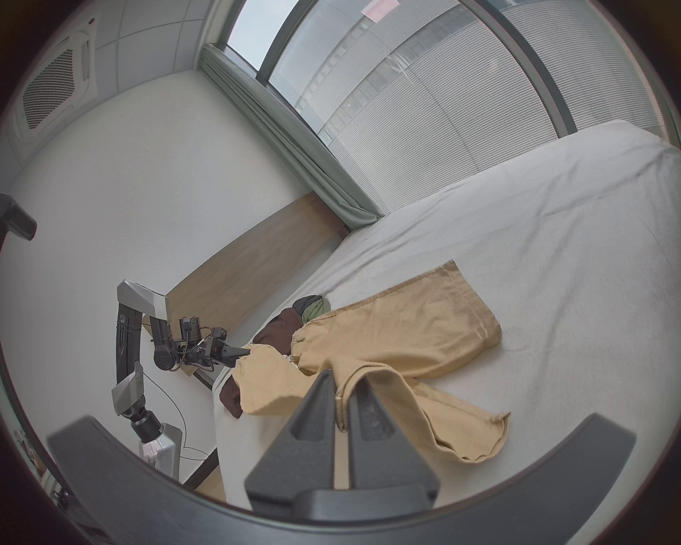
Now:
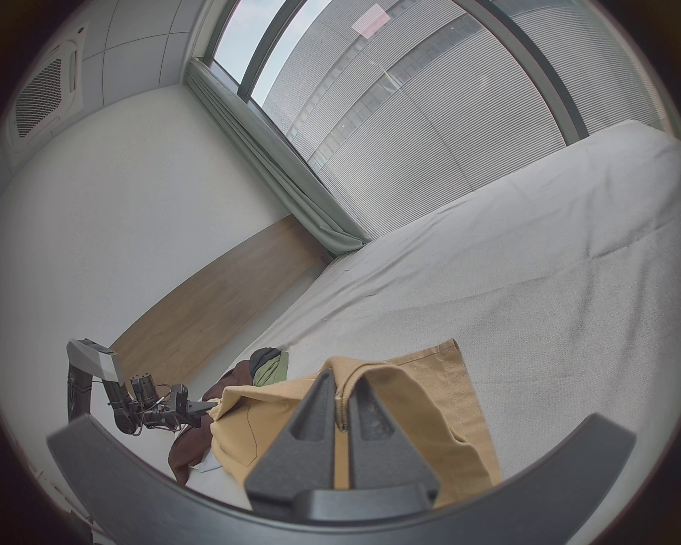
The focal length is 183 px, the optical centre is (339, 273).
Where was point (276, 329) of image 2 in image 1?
[311, 285]
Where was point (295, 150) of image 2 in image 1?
[314, 132]
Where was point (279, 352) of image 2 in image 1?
[320, 297]
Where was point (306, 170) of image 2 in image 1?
[326, 151]
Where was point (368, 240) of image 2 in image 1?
[382, 215]
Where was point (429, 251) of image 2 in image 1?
[436, 218]
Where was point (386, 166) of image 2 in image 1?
[399, 149]
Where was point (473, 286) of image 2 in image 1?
[465, 236]
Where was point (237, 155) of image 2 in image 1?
[257, 137]
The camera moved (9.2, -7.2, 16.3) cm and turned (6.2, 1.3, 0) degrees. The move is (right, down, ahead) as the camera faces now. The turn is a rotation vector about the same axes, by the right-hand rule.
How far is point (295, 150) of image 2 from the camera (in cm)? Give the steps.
Same point in image 1: (314, 132)
Lens distortion: too large to triangulate
Depth by eye ≈ 113.3 cm
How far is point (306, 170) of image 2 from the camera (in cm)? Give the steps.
Same point in image 1: (326, 151)
Lens distortion: too large to triangulate
Depth by eye ≈ 106.4 cm
